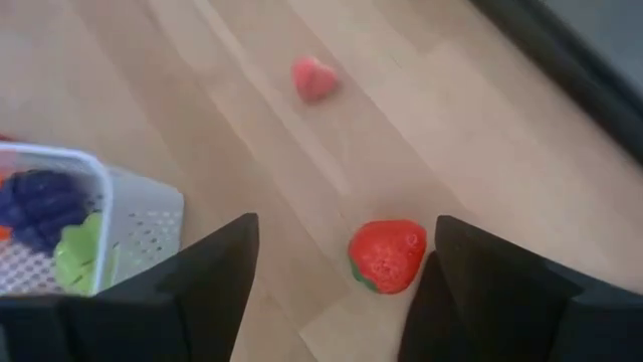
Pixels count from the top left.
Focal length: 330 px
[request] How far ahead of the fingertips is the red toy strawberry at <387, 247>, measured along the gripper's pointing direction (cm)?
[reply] roughly 6 cm
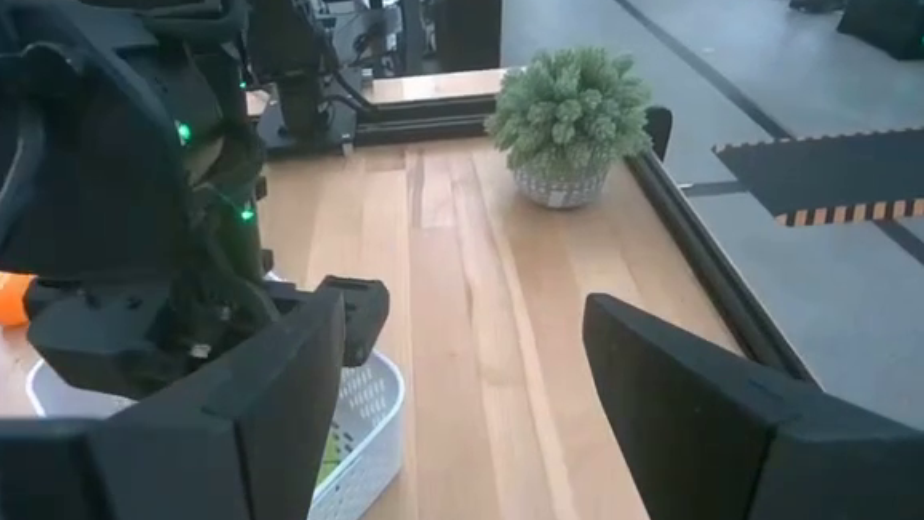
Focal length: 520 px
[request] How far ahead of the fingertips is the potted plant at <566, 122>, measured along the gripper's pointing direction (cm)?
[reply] roughly 35 cm
